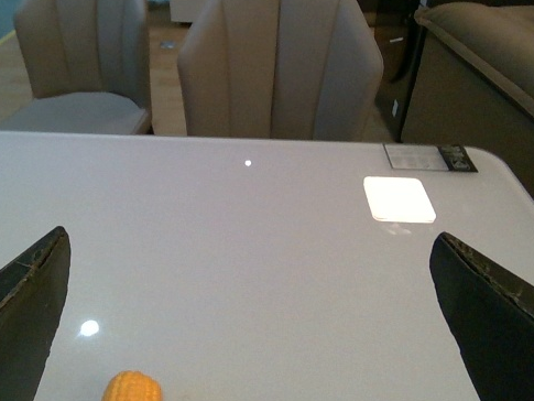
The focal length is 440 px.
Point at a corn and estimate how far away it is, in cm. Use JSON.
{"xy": [131, 389], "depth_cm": 35.6}
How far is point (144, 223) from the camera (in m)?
0.627
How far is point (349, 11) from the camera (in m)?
0.948
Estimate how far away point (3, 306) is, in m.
0.073
